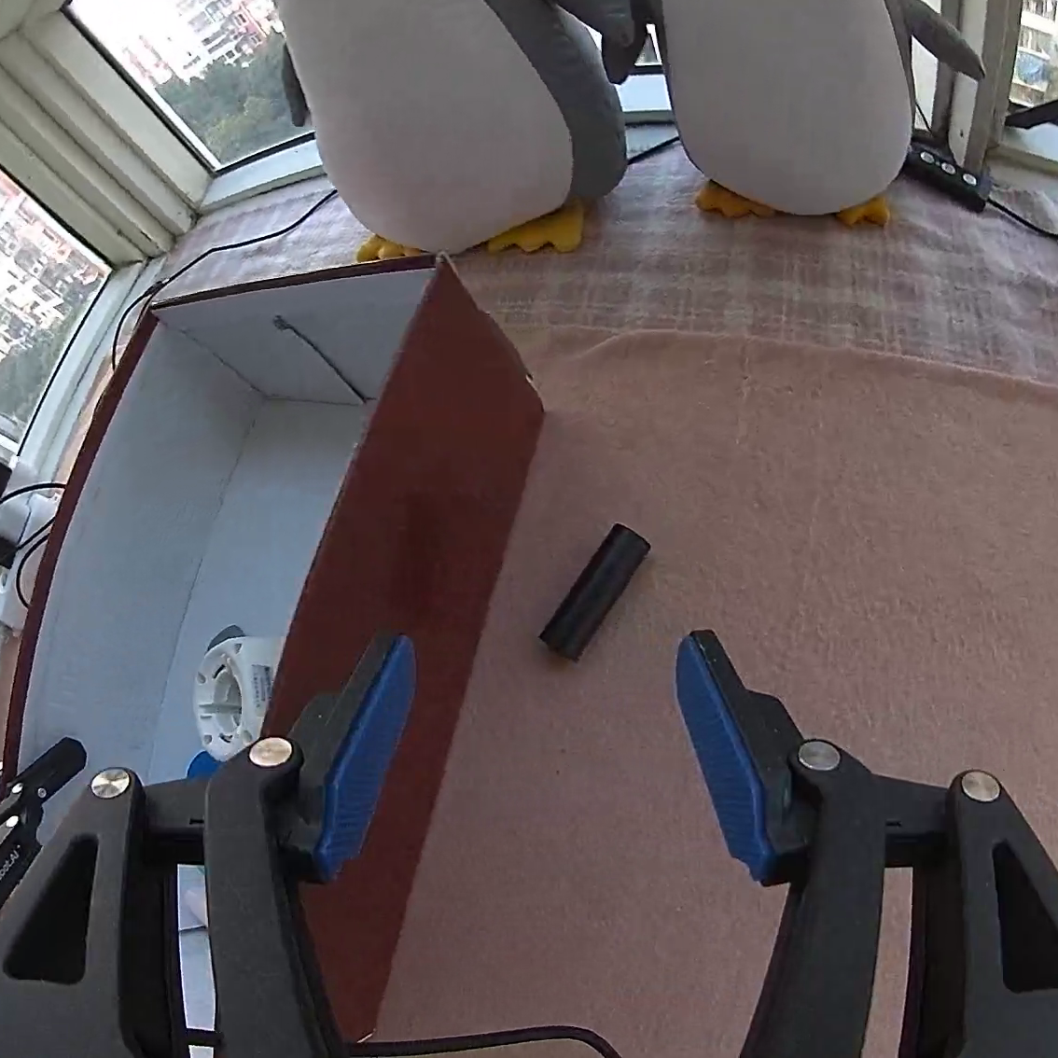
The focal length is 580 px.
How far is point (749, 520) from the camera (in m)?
0.211
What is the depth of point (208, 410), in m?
0.286
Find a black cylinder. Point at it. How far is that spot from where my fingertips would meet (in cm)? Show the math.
Where the fingertips would meet: at (547, 652), depth ≈ 12.9 cm
Black cylinder: at (615, 563), depth ≈ 20.8 cm
Forward = object depth − fingertip depth = 20.8 − 12.9 = 7.9 cm
Right of the fingertips ≈ 2.5 cm
Down from the fingertips ≈ -1.1 cm
Total distance = √(forward² + right² + down²) = √(7.9² + 2.5² + (-1.1)²) = 8.4 cm
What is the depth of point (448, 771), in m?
0.210
